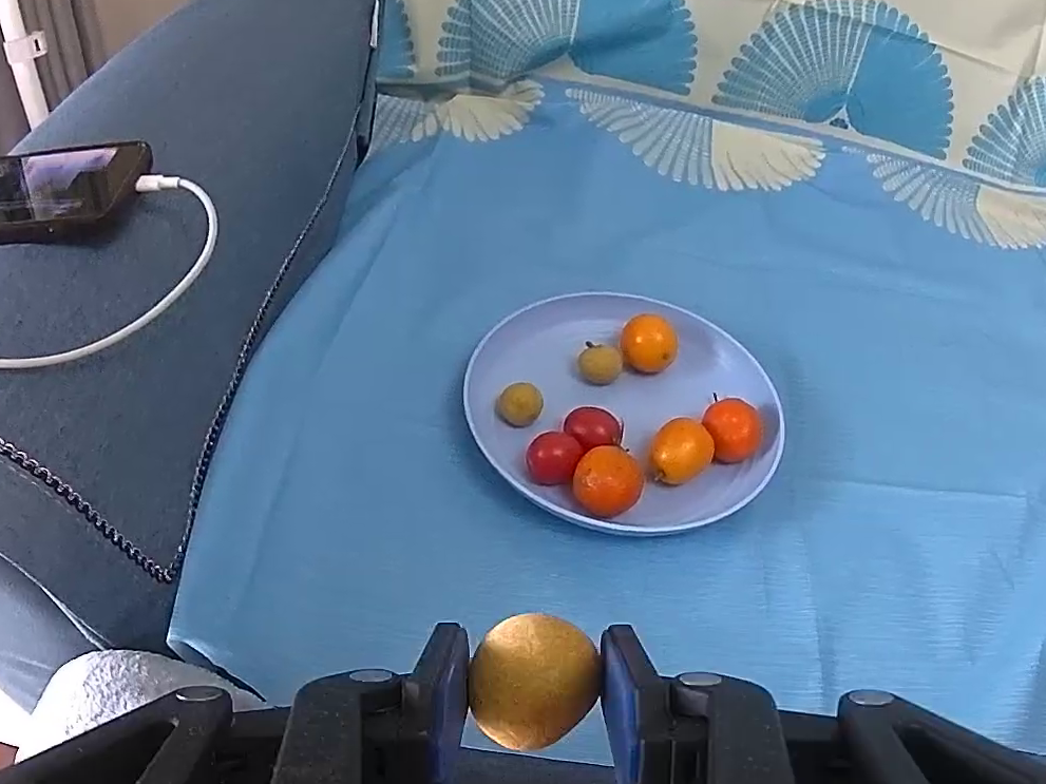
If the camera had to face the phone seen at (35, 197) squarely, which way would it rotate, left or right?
left
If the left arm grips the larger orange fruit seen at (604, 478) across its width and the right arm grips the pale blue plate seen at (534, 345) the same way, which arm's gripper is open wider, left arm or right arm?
right arm
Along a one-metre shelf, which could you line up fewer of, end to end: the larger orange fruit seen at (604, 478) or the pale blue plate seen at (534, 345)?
the pale blue plate
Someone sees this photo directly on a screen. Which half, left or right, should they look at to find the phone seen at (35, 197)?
left
